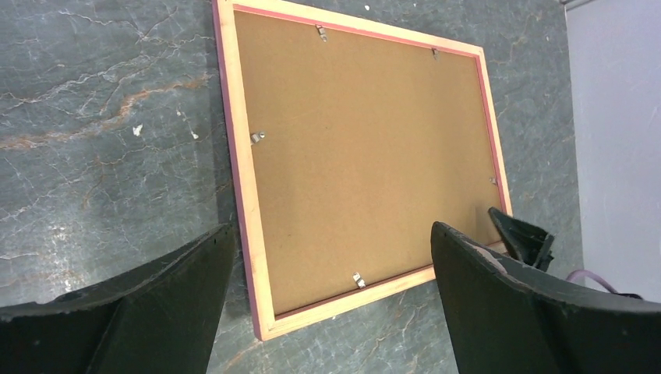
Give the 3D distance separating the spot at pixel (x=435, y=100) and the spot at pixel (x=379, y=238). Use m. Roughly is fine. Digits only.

0.23

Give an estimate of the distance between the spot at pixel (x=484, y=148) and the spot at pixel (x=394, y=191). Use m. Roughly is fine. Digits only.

0.22

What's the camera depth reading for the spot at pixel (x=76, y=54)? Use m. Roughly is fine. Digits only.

0.27

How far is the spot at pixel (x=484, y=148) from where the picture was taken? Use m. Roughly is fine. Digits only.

0.56

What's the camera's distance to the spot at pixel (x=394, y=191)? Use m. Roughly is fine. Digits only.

0.43

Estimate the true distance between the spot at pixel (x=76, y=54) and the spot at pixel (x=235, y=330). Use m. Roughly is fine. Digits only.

0.28

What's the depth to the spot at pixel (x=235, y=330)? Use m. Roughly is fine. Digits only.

0.34

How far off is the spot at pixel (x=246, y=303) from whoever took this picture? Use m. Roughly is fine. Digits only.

0.34

